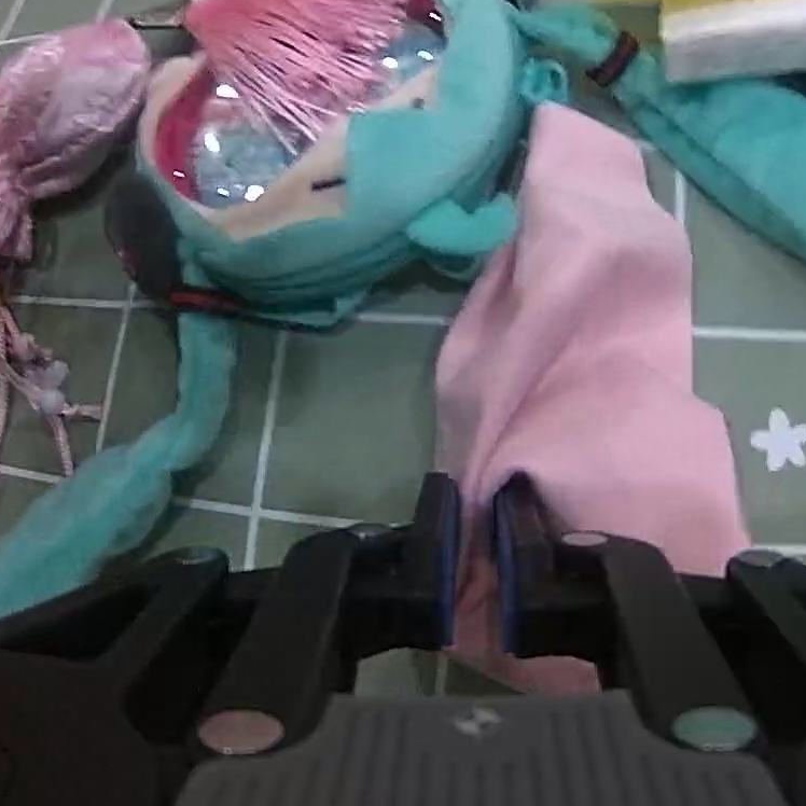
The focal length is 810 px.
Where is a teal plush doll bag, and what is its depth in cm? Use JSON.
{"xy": [387, 186], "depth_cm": 16.3}
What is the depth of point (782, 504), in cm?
16.1
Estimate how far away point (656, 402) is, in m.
0.15
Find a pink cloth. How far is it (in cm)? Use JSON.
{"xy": [567, 347], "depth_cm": 15.7}
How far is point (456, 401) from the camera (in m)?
0.15
